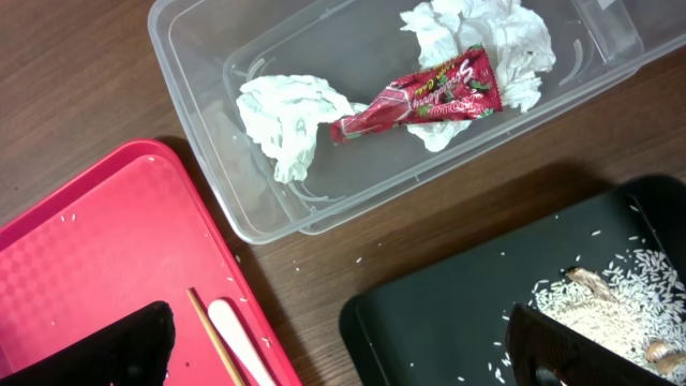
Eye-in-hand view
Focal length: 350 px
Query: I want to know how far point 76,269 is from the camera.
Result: 35.4cm, roughly.
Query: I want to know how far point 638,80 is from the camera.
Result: 28.1cm, roughly.
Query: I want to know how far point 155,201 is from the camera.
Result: 34.3cm, roughly.
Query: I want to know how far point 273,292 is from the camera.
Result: 32.1cm, roughly.
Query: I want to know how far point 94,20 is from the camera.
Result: 36.3cm, roughly.
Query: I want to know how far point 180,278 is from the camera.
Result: 33.5cm, roughly.
